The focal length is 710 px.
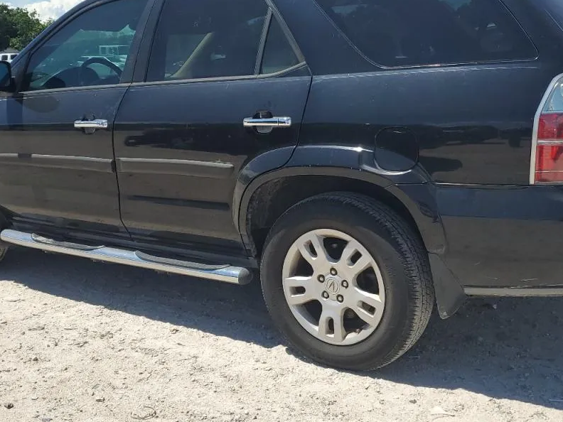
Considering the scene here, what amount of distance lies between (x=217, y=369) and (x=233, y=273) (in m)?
0.48

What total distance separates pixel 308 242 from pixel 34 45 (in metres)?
2.36

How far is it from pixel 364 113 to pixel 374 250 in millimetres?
594

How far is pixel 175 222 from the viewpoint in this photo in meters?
3.78

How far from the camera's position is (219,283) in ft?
15.3

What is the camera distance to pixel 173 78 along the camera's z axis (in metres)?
3.80

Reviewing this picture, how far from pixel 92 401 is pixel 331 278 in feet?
3.86

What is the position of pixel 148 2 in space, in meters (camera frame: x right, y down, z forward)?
(-0.75, -1.18, 3.99)

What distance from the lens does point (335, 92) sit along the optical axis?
3.16m

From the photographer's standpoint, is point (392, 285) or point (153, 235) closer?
point (392, 285)

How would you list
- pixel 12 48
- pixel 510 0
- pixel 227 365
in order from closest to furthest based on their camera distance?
pixel 510 0
pixel 227 365
pixel 12 48

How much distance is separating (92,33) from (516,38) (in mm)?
2554

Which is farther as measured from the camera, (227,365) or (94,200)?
(94,200)

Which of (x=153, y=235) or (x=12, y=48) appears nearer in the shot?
(x=153, y=235)

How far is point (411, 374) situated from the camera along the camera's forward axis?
3.32m

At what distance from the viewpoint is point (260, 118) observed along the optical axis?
11.0 feet

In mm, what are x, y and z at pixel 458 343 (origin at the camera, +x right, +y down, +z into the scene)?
(890, 664, 3614)

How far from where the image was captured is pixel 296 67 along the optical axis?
3.32 meters

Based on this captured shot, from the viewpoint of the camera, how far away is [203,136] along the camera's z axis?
3535 mm

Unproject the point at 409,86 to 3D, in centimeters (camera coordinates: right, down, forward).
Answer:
(54, -53, 299)

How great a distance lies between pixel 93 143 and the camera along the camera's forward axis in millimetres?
4003

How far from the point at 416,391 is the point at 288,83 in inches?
59.3

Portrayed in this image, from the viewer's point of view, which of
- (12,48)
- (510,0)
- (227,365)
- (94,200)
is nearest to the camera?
(510,0)
